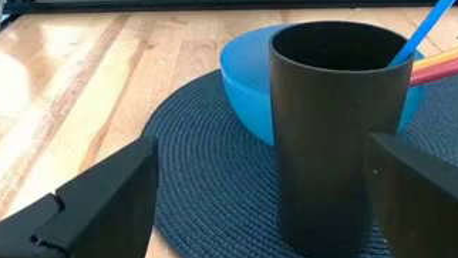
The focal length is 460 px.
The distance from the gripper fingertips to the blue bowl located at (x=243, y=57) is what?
32.1 centimetres in a straight line.
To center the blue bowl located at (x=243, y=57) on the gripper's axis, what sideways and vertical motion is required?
The gripper should go 1.4 centimetres to the right and 8.2 centimetres down.
